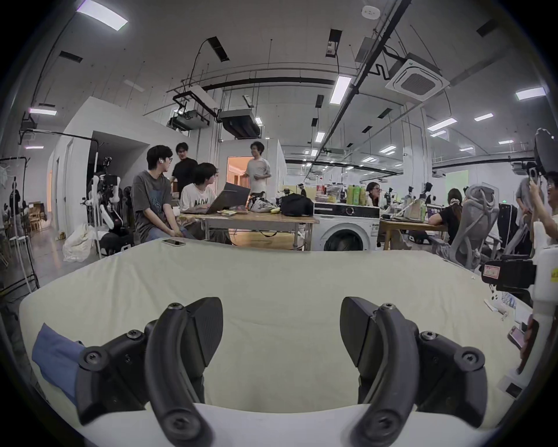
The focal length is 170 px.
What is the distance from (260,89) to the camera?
4781mm

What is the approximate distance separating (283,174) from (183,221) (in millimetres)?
6686

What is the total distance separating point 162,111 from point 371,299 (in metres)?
6.995

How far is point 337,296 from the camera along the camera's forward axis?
0.479 meters

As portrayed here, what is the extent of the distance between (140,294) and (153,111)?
6.814m

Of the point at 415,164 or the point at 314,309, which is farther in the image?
the point at 415,164

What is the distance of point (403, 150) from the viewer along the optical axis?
5015 mm

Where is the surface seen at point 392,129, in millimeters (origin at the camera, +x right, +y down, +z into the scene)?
(5051, -4207, 5452)

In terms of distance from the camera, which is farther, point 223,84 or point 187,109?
point 187,109

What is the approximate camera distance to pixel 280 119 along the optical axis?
6.909 meters

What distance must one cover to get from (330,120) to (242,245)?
769.3 cm

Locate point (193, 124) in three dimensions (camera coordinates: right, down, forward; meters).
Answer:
(-2.977, -3.448, 4.577)

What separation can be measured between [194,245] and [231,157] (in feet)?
19.124

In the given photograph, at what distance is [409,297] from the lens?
416 mm

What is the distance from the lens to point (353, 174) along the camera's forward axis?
7.622 metres

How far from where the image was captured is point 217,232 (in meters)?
1.559

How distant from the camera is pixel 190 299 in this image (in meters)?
0.405

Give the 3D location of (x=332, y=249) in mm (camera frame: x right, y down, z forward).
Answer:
(446, 211, 1338)

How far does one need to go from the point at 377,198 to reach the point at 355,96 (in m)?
5.473

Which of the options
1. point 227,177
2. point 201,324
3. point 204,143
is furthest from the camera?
point 227,177

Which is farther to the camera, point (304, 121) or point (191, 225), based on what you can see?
point (304, 121)

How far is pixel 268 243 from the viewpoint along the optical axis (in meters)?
1.532

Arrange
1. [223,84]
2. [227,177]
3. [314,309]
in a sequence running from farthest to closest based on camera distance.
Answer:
[227,177] > [223,84] > [314,309]
